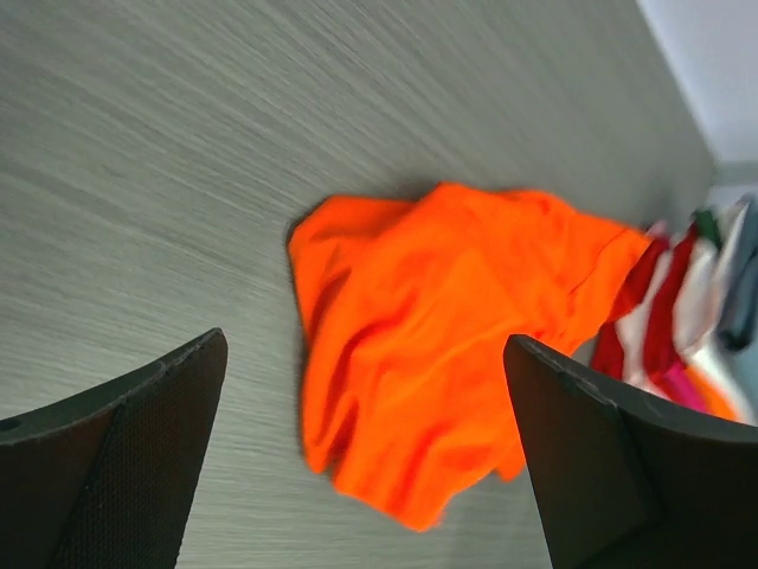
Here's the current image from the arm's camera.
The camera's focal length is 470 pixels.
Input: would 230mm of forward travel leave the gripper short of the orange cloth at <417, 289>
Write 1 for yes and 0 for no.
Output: 0
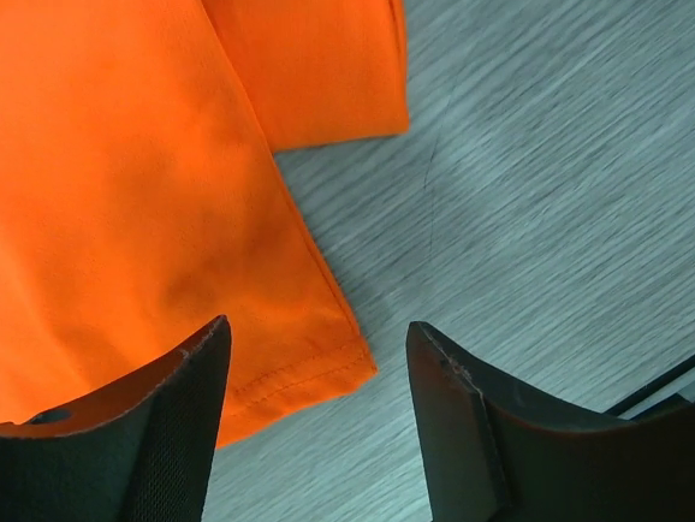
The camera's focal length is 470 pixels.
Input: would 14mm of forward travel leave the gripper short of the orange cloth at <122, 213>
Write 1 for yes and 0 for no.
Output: 1
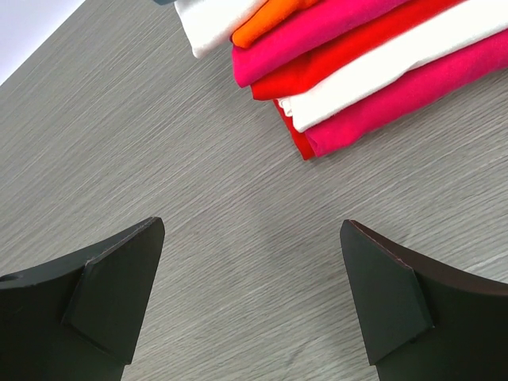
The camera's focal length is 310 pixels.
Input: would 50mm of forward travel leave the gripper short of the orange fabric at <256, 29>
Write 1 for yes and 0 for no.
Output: 1
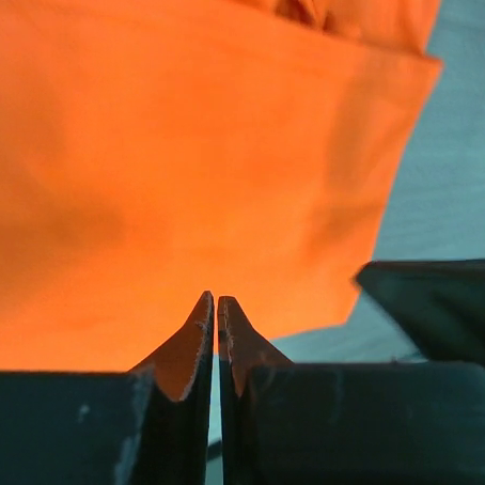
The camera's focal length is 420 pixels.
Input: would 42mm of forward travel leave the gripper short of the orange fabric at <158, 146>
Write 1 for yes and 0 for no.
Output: 1
